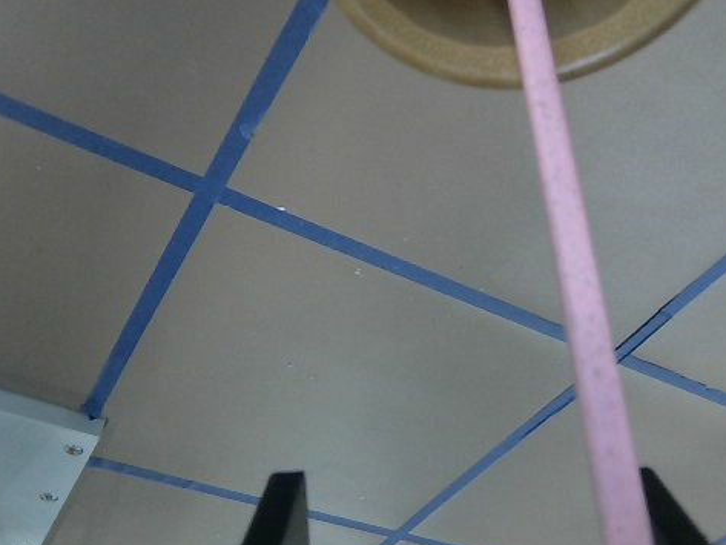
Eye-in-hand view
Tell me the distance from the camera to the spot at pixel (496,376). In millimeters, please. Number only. 405
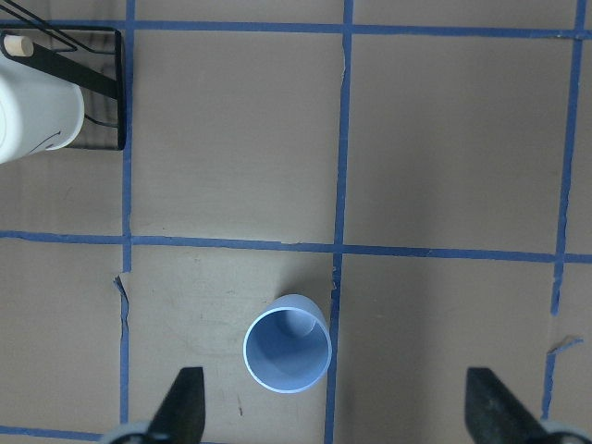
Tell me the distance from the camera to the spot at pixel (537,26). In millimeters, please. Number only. 451
